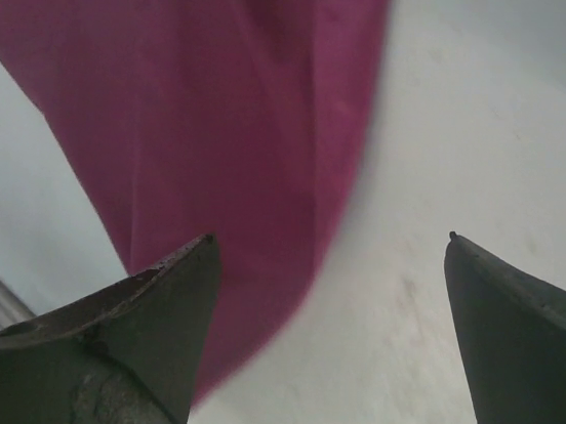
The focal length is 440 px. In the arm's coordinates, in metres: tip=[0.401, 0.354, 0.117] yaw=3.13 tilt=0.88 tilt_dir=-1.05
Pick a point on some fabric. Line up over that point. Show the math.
Fabric: pixel (189, 54)
Going straight down, the gripper lands at: (429, 199)
Gap right in the picture ≈ -0.160 m
Gap up in the picture ≈ 0.082 m
Picture right, in the arm's axes = (cos(yaw), sin(yaw)) = (cos(3.13), sin(3.13)) = (-1.000, 0.012)
Picture up, in the arm's axes = (-sin(yaw), cos(yaw)) = (-0.012, -1.000)
Move = gap right · picture right + gap up · picture up = -0.160 · (-1.000, 0.012) + 0.082 · (-0.012, -1.000) = (0.159, -0.084) m
Target = tip + move = (0.401, 0.354) + (0.159, -0.084) = (0.560, 0.270) m
Distance to move = √(0.159² + (-0.084)²) = 0.180 m
Already lined up (within 0.02 m)? 0.180 ≥ 0.02, so no
